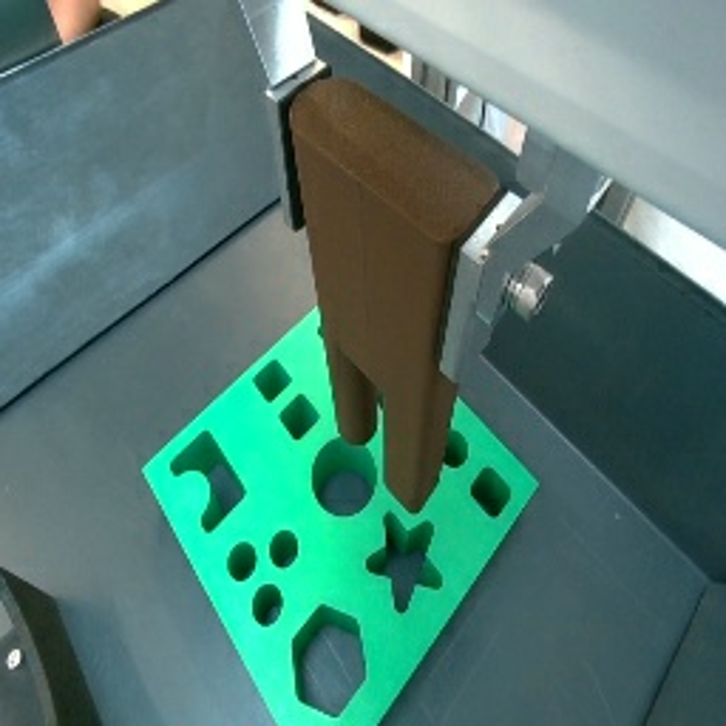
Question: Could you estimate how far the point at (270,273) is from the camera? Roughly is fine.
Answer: Maybe 0.52 metres.

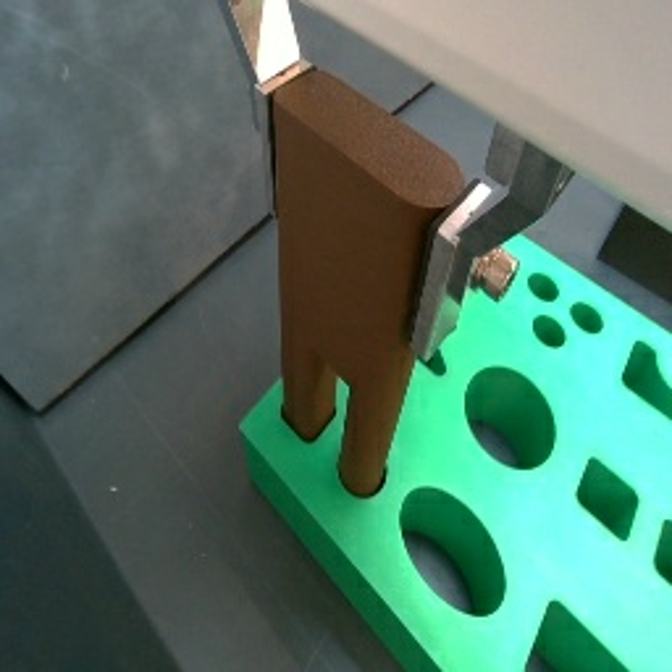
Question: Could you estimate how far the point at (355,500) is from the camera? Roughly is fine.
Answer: Maybe 0.21 metres.

